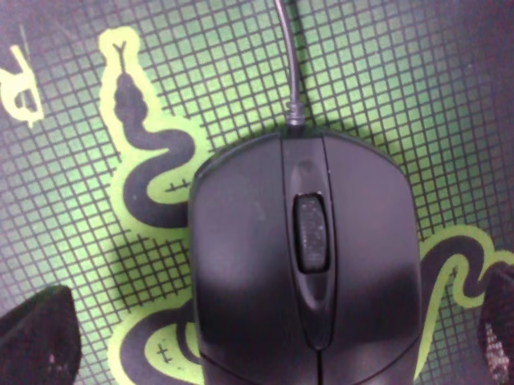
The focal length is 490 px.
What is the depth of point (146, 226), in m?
0.135
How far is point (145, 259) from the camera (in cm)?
13.8
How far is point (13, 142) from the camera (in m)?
0.126
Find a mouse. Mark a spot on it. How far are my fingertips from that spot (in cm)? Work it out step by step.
Where the fingertips would meet: pixel (274, 313), depth ≈ 12.4 cm
Mouse: pixel (306, 278), depth ≈ 11.9 cm
Forward = object depth - fingertip depth = 11.9 - 12.4 = -0.5 cm
Right of the fingertips ≈ 0.8 cm
Down from the fingertips ≈ -1.0 cm
Distance = sqrt(forward^2 + right^2 + down^2) = sqrt((-0.5)^2 + 0.8^2 + (-1.0)^2) = 1.4 cm
